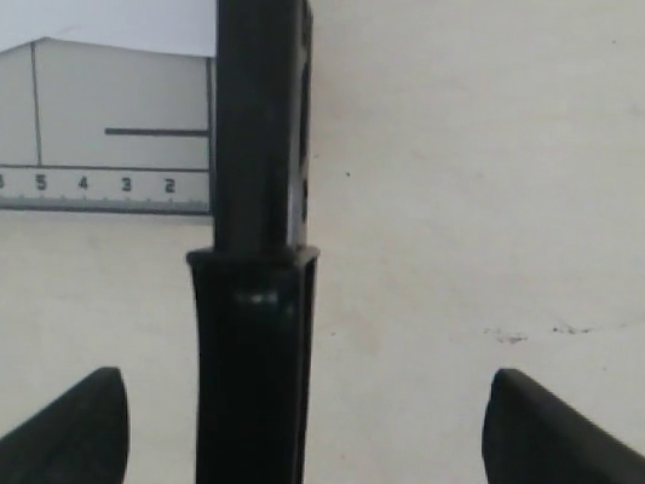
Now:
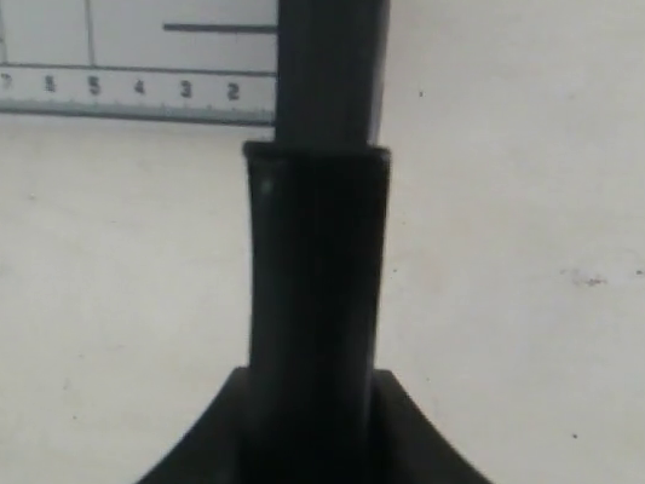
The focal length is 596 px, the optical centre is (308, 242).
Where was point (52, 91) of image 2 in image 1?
[2, 188]
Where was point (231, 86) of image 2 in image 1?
[168, 181]
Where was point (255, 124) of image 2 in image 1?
[191, 213]
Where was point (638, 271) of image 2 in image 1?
[554, 329]
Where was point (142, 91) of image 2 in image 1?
[86, 186]
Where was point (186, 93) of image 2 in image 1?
[127, 188]
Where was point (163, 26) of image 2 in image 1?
[105, 130]
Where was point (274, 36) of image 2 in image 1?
[205, 139]
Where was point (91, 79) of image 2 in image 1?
[38, 176]
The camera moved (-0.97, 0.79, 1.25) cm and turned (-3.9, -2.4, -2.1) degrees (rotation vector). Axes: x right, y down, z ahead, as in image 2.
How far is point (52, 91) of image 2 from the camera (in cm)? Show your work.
In image 1: (2, 188)
Lens distortion: small
Without the rotation = (2, 188) rotated by (3.9, 2.4, 2.1) degrees = (33, 138)
Shift in y = 138 - 91 = 47 px
Pixels from centre = 138 - 242 = -104 px
Depth = (focal length * move down - pixels from centre * move ahead) / shift = (596 * 0.79 - (-104) * 1.25) / 47 = (470.84 - (-130)) / 47 = 600.84 / 47 = 12.8 cm
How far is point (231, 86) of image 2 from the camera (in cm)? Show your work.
In image 1: (168, 181)
Lens distortion: small
Without the rotation = (168, 181) rotated by (3.9, 2.4, 2.1) degrees = (196, 136)
Shift in y = 136 - 86 = 50 px
Pixels from centre = 136 - 242 = -106 px
Depth = (focal length * move down - pixels from centre * move ahead) / shift = (596 * 0.79 - (-106) * 1.25) / 50 = (470.84 - (-132.5)) / 50 = 603.34 / 50 = 12.1 cm
